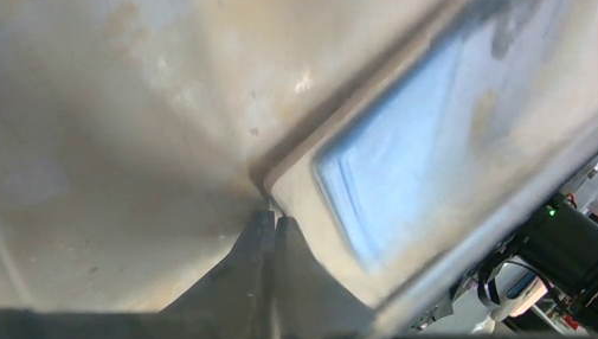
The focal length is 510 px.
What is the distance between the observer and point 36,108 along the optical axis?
78mm

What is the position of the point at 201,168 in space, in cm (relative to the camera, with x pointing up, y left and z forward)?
(0.0, 2.2, 11.7)

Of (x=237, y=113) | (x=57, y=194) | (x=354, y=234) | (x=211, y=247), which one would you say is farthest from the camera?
(x=354, y=234)

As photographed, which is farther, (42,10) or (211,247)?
(211,247)

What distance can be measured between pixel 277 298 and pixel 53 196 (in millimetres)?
45

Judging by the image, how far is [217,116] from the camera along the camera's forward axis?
0.355ft

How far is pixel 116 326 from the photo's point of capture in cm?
3.3

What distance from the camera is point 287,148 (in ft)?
0.446

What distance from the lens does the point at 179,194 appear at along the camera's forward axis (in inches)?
4.60

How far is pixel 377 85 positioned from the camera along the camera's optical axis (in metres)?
0.141

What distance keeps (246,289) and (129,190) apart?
0.111 feet

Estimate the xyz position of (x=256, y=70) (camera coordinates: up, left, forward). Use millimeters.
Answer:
(21, 9, 107)

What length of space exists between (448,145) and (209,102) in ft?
0.388

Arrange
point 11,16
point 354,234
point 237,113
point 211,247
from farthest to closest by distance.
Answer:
1. point 354,234
2. point 211,247
3. point 237,113
4. point 11,16

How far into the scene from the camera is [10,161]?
8.1 centimetres

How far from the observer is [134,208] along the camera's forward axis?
0.359 ft

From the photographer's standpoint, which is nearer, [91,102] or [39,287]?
[91,102]

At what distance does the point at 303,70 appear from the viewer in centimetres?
11.8

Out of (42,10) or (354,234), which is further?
(354,234)

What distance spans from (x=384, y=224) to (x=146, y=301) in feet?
0.324

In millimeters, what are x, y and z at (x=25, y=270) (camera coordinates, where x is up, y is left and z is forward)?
(-20, 55, 99)

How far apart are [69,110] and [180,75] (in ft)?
0.069
